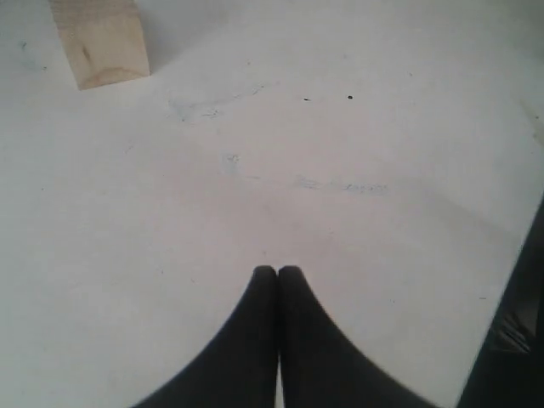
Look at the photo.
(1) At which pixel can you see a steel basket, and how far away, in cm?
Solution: This image doesn't seem to have a steel basket in it.
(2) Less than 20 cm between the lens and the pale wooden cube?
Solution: no
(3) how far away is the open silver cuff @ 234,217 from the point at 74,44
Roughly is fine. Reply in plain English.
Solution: There isn't an open silver cuff in this view.
